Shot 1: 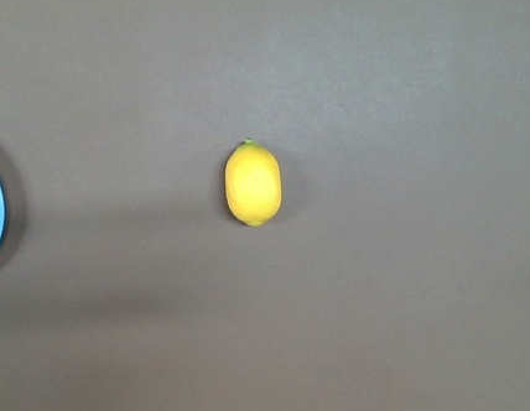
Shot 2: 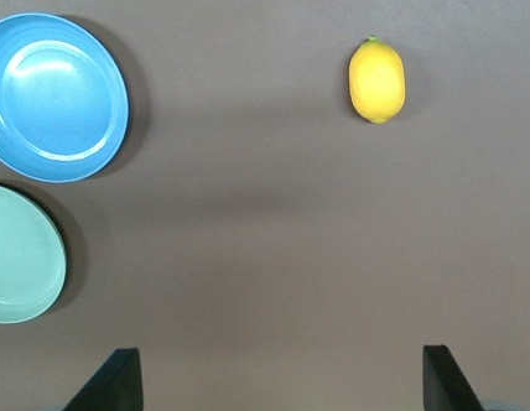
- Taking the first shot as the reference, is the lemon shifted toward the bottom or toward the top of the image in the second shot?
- Toward the top.
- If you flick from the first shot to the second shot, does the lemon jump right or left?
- Right.
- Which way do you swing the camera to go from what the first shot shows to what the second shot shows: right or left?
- Left.
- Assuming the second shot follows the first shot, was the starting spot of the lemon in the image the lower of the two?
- Yes.
